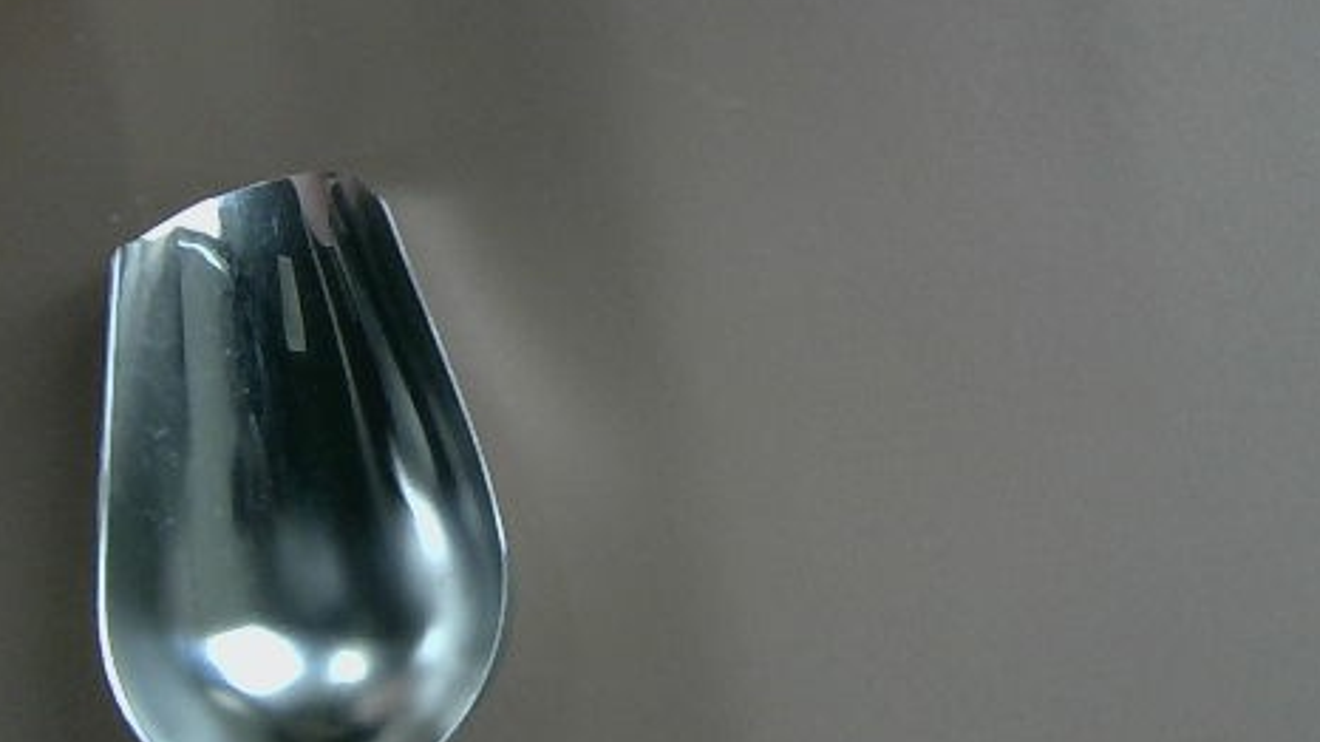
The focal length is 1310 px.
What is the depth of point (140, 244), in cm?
31.5
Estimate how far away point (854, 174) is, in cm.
32.7
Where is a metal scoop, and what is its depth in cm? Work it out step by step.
Position in the image: (298, 511)
Endpoints: (100, 563), (502, 563)
Size in the image = 502 - 100 = 402 px
Actual size ≈ 9.6 cm
Depth = focal length × actual size / size in the image = 1310 × 9.6 / 402 = 31.3 cm
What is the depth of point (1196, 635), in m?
0.329
